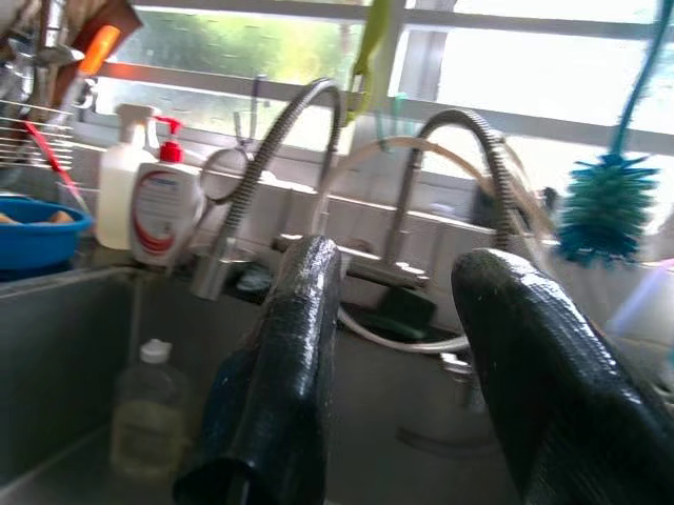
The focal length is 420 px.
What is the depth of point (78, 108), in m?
0.659
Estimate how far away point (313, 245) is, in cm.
9.5
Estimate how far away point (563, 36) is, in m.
0.496
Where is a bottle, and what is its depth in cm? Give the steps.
Location: (149, 420)
Edges: (116, 407), (185, 411)
Apparent size = sqrt((185 - 116)**2 + (411 - 407)**2) = 69 px
True size ~ 7.8 cm
Distance = focal length * true size / apparent size = 420 * 7.8 / 69 = 47.5 cm
